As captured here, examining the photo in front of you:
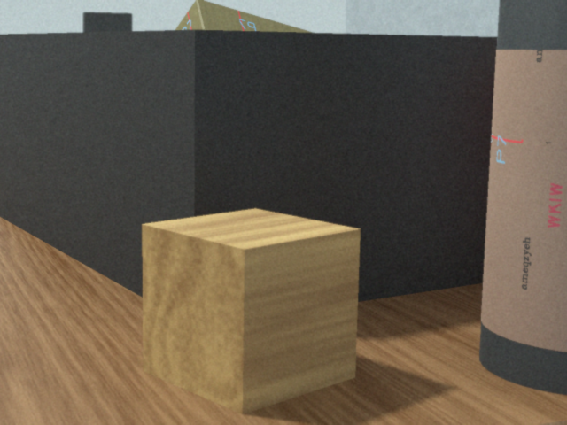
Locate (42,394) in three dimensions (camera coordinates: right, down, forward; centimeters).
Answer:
(-7.9, 6.0, 30.9)

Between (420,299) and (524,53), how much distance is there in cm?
15.5

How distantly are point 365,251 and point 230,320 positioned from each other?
5.74 inches

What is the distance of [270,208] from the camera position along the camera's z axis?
0.400 m

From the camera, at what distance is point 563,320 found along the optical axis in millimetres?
317

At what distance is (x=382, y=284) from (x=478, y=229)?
0.203 ft

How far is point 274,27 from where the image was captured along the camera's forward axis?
49.9cm

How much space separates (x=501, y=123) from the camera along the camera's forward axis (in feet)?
1.078

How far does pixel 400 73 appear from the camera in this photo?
42.5cm

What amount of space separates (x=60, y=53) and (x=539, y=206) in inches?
11.30

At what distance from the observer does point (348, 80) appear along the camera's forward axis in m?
0.411

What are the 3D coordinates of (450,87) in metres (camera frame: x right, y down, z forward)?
(0.077, -0.058, 0.442)

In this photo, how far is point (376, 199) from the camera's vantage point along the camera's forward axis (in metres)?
0.429

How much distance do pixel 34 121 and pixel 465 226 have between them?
0.255m

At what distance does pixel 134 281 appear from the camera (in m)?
0.439

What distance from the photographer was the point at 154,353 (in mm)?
327

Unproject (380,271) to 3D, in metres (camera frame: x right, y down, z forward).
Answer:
(0.044, 0.027, 0.437)

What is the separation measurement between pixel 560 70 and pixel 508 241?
0.060 metres
